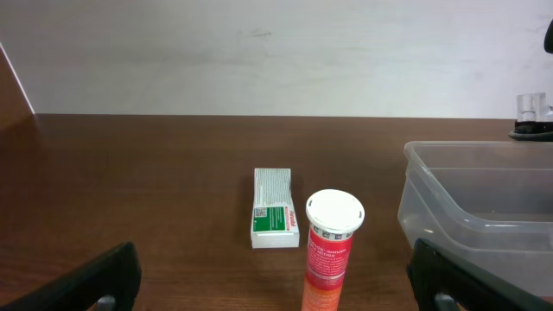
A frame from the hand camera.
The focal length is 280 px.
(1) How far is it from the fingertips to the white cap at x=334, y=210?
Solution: 7.5 centimeters.
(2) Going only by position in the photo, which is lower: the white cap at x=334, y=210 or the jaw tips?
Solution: The jaw tips.
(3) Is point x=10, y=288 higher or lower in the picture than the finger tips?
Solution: Lower.
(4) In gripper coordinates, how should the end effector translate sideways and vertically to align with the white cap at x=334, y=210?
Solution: Right 3.4 centimeters, then down 2.7 centimeters.
